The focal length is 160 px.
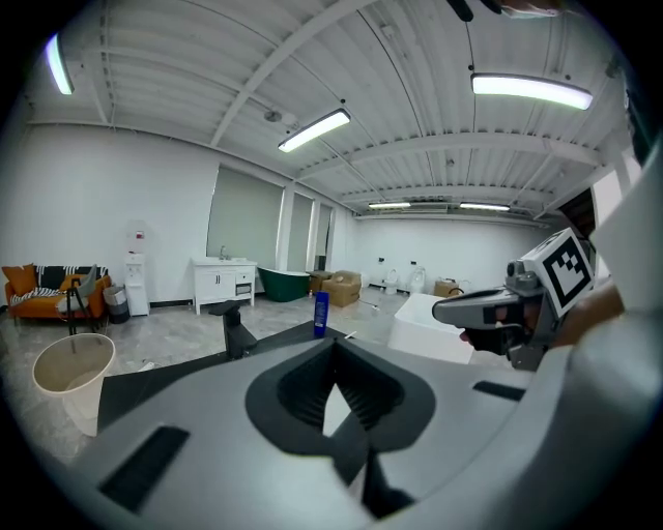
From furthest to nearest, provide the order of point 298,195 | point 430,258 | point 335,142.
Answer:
1. point 430,258
2. point 298,195
3. point 335,142

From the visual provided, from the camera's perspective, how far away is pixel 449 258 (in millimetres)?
4027

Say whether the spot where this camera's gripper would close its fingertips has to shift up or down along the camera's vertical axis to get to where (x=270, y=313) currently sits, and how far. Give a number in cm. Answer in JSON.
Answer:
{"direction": "down", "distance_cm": 74.2}

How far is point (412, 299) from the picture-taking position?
2079 mm

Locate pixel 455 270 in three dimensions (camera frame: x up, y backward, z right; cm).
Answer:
(-17.2, -391.3, 361.6)

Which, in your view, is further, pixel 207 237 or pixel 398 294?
pixel 398 294

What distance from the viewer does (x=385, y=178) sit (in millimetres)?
3083

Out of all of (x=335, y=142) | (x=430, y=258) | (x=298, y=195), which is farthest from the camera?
(x=430, y=258)

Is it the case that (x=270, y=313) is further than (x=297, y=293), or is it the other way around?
(x=297, y=293)

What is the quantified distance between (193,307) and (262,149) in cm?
296.8

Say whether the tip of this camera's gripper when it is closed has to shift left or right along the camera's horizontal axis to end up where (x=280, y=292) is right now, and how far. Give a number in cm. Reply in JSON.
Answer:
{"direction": "left", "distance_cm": 102.0}

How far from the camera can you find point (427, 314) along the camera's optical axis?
1954mm

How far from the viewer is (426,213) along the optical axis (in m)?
4.066

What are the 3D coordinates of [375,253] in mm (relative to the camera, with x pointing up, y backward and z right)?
(416, -5379, 1516)

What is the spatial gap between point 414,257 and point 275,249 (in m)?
4.110

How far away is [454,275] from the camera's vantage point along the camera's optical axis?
3.931 m

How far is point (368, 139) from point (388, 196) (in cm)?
187.9

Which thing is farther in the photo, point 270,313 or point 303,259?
point 303,259

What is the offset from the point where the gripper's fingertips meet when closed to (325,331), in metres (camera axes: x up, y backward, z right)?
(-0.236, -0.531, -0.037)

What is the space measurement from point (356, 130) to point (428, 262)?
4.107 meters

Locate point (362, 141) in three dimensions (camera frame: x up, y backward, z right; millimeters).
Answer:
(1902, -2010, 453)

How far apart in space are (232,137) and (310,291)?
340.1 cm

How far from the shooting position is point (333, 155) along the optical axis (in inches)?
98.81

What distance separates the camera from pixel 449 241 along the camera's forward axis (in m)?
4.023

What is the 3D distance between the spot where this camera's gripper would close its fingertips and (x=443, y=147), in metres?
2.551

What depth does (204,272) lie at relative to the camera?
187.6 centimetres

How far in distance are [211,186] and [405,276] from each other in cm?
545.1
